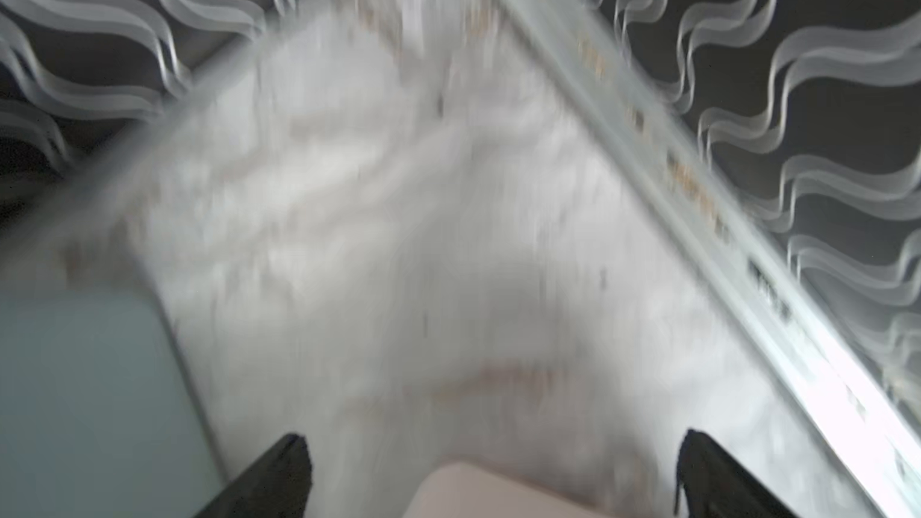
The side offset from the fingertips to the rail located at (829, 390) works out to 6.4 inches to the right.
The approach-axis offset between the TCP and the rail located at (829, 390) is 3.3 inches.
